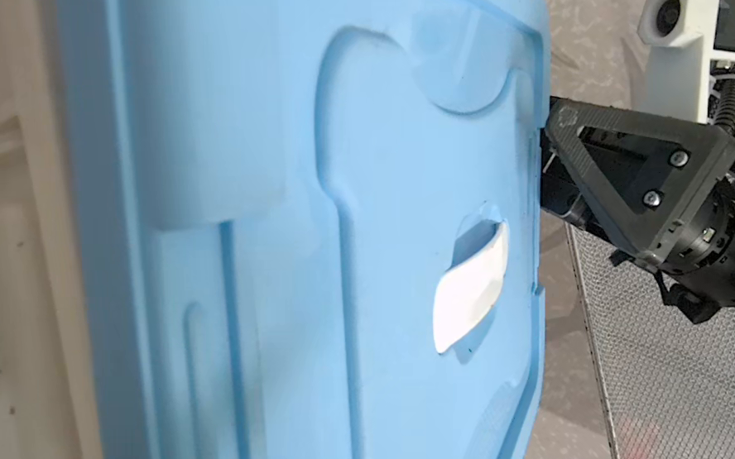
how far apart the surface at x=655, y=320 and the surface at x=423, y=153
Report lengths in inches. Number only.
22.0

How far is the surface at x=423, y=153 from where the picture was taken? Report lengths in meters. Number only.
0.157

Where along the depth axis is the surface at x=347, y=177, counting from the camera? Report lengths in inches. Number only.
4.6

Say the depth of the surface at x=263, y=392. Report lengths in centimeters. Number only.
10.0

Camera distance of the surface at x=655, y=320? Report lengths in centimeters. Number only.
62.3

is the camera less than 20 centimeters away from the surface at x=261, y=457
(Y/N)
Y

